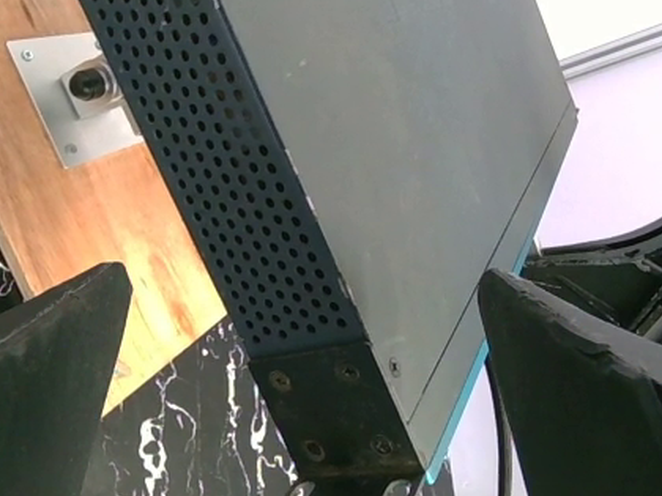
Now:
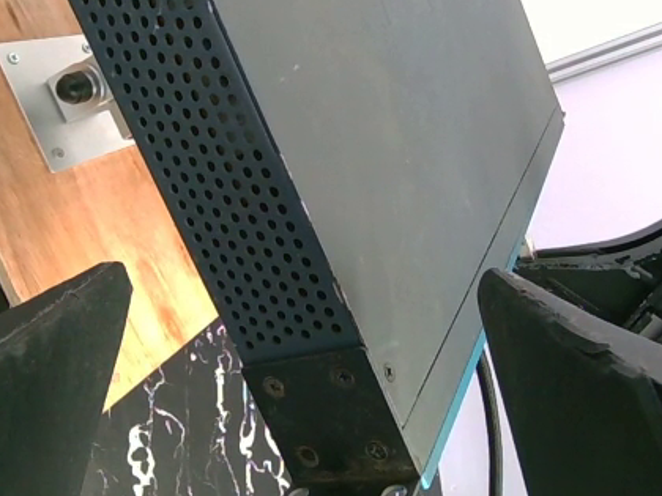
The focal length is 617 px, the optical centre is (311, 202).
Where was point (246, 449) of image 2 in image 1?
[257, 444]
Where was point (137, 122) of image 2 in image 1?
[145, 117]
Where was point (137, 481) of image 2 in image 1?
[149, 474]
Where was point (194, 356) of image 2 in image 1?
[206, 351]
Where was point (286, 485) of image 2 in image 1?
[295, 480]
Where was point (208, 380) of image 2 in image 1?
[220, 375]
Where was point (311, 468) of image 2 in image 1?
[317, 462]
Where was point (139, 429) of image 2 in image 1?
[151, 422]
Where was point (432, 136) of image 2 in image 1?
[441, 132]
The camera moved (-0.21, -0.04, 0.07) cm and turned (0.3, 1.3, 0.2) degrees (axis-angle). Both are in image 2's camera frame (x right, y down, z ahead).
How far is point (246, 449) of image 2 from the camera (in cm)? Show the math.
Same point in image 1: (257, 444)
Lens distortion: small
Without the rotation = (257, 444) rotated by (-0.3, -1.3, -0.2) degrees = (244, 448)
Parallax in x = 244 - 246 = -2 px, too small to triangulate
Estimated depth ~ 56.6 cm
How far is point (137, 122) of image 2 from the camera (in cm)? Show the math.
Same point in image 1: (145, 117)
Lens distortion: small
Without the rotation = (145, 117) rotated by (-0.3, -1.3, -0.2) degrees = (130, 120)
Parallax in x = 130 - 137 = -7 px, too small to triangulate
Estimated depth ~ 16.7 cm
